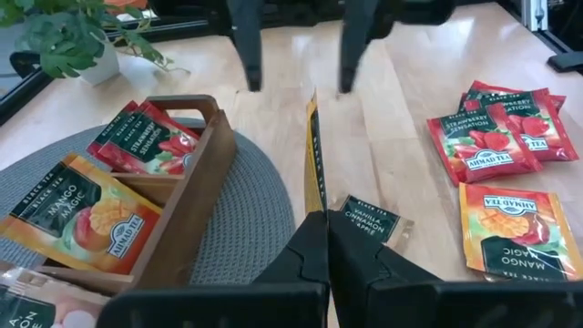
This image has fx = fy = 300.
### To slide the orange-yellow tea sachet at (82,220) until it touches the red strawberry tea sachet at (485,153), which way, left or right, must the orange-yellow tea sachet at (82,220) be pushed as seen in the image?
right

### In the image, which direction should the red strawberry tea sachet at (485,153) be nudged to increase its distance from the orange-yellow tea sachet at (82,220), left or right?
right

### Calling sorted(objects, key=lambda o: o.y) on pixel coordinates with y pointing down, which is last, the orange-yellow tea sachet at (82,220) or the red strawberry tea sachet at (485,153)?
the orange-yellow tea sachet

